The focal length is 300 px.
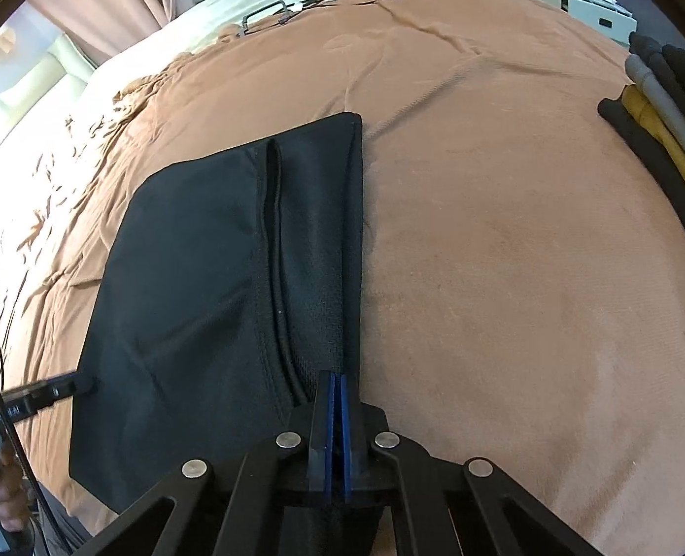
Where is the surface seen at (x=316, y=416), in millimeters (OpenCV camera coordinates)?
(-8, 44, 91)

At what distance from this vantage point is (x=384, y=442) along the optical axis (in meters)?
0.08

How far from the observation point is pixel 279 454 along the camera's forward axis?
0.236 ft

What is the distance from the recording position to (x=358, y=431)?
8.4 cm

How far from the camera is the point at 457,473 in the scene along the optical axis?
0.07 metres

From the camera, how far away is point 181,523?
44mm

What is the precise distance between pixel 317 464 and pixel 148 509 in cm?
4.7

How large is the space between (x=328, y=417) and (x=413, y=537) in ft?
0.17

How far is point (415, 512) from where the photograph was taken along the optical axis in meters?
0.05

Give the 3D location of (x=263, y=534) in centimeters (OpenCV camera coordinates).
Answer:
(-1.6, 5.3, 4.5)

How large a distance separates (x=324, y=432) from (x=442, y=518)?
0.04 metres

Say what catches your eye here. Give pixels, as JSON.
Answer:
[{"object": "garment", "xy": [191, 291]}, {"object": "pale sheet", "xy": [233, 0]}]

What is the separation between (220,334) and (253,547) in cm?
14.8

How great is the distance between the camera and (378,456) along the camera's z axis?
75 mm

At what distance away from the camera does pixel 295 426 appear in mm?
89
